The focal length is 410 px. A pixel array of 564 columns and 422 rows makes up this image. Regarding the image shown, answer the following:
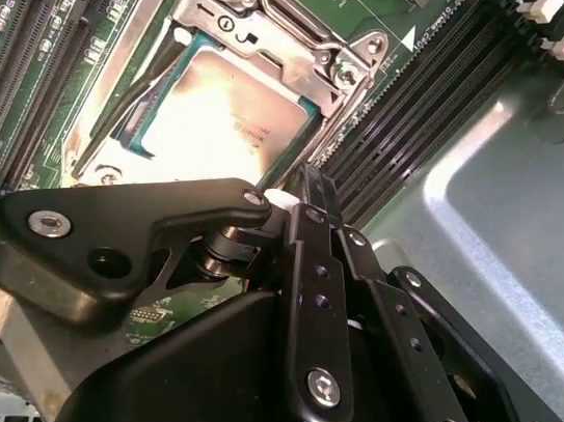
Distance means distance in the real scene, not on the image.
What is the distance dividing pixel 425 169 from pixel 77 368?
15.2 cm

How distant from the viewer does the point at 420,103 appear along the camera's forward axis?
5.90 inches

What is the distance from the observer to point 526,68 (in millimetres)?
152

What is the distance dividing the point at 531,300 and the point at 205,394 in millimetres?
119

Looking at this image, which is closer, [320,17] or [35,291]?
[35,291]

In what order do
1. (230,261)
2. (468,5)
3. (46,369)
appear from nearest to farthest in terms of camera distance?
1. (46,369)
2. (230,261)
3. (468,5)

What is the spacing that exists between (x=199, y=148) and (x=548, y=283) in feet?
0.400

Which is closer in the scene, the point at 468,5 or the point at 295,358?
the point at 295,358

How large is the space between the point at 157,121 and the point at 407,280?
85mm

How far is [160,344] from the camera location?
6.6 cm

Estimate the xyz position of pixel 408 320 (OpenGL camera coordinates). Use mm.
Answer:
(27, -24, -88)

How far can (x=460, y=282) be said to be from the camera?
152mm

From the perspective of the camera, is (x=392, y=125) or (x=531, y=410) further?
(x=392, y=125)

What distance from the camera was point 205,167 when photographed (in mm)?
135

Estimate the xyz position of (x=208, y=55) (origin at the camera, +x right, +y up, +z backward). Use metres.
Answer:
(-0.020, 0.043, -0.113)

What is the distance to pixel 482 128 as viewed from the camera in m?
0.166

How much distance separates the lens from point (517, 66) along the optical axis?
15.0 cm

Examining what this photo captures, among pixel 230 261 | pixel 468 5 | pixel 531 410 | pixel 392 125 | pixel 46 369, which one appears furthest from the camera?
pixel 392 125

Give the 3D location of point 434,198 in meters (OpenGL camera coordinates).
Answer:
(0.066, 0.005, -0.174)

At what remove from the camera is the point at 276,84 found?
123 mm

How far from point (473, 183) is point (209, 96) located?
0.111 m

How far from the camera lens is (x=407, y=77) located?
14.2 centimetres

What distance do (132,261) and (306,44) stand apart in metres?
0.082
